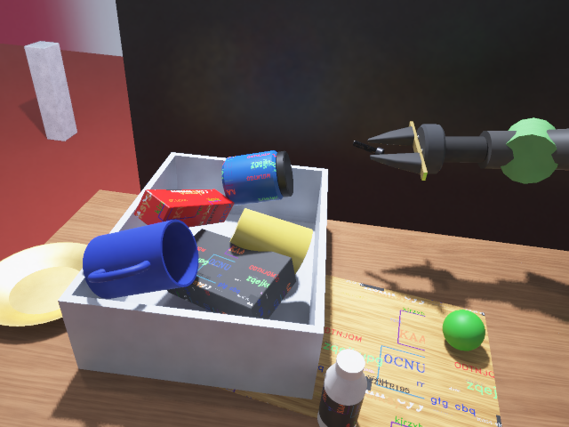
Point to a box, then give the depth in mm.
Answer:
[183, 206], 579 mm

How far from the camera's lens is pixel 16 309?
614 millimetres

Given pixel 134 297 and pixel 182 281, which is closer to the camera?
pixel 182 281

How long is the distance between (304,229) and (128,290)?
244mm

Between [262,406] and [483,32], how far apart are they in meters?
0.795

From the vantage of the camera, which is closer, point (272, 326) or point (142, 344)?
point (272, 326)

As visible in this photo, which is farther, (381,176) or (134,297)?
(381,176)

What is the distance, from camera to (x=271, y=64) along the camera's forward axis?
92.6cm

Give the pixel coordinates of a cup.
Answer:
(272,236)

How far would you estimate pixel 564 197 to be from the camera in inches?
39.45

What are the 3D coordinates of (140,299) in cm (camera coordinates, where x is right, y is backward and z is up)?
(-22.0, -64.6, -13.1)

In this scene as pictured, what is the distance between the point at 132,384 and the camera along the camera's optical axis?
530 millimetres

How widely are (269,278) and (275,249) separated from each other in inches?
2.04

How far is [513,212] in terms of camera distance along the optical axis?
3.410 feet

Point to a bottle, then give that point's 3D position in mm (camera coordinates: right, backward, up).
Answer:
(343, 390), at (62, -448, -187)

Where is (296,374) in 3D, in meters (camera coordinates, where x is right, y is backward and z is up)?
(0.014, -0.506, -0.192)

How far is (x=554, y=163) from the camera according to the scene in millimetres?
619

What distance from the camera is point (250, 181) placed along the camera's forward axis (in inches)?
27.20

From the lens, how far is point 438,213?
3.507 feet

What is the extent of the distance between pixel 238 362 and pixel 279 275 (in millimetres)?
117

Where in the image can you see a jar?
(258,177)
